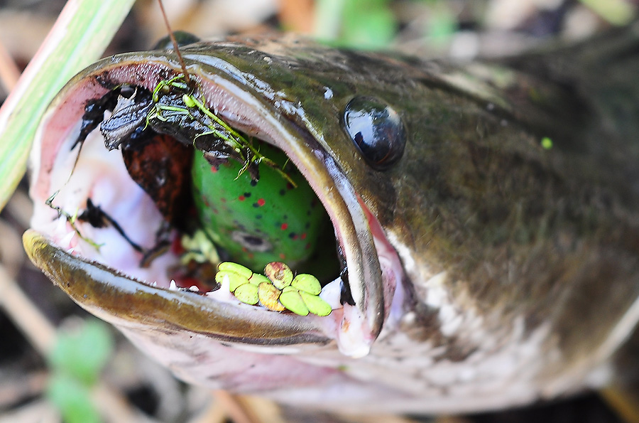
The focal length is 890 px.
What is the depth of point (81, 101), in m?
0.132
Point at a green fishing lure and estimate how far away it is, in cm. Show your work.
Position in the image: (257, 210)
Edge pixels: (193, 179), (317, 240)
Apparent span = sqrt((317 - 193)^2 + (240 - 179)^2) = 138 px
Physical span ≈ 2.2 cm
Depth = focal length * physical span / apparent span = 890 * 2.2 / 138 = 14.2 cm
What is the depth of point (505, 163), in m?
0.160
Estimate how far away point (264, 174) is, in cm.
13.8
